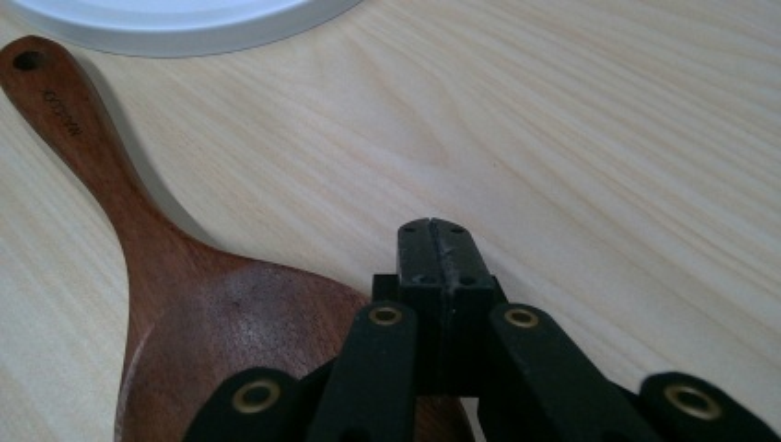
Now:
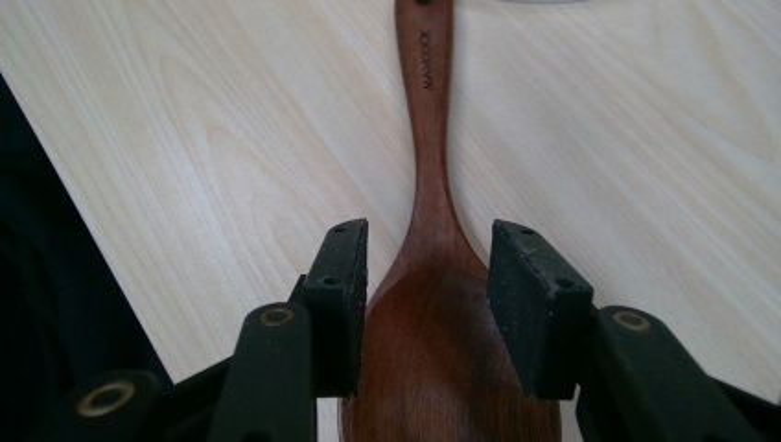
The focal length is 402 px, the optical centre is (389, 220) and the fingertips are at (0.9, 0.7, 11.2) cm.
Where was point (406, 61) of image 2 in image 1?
[37, 124]
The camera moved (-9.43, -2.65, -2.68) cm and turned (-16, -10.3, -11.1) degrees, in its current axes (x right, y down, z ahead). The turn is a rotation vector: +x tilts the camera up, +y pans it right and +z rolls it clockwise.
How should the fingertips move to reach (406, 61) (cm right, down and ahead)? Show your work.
In image 1: (37, 124)
Lens distortion: small
Without the rotation = (37, 124) rotated by (16, 10.3, 11.1) degrees = (148, -47)
Disparity in x = 148 - 406 = -258 px
Pixels from centre = 148 - 389 = -241 px
Depth = (focal length × move right - pixels from centre × move ahead) / disparity = (402 × (-9.43) - (-241) × (-2.68)) / (-258) = (-3790.86 - 645.88) / (-258) = -4436.74 / (-258) = 17.2 cm
Right of the camera = (x - centre x) × depth / focal length = (406 - 389) × 17.2 / 402 = 0.7 cm
Down from the camera = (y - centre y) × depth / focal length = (61 - 220) × 17.2 / 402 = -6.8 cm
Offset = (right, down, depth) - fingertips = (0.7, -6.8, 17.2) - (0.9, 0.7, 11.2) = (-0.2, -7.5, 6.0) cm
Between the fingers? no
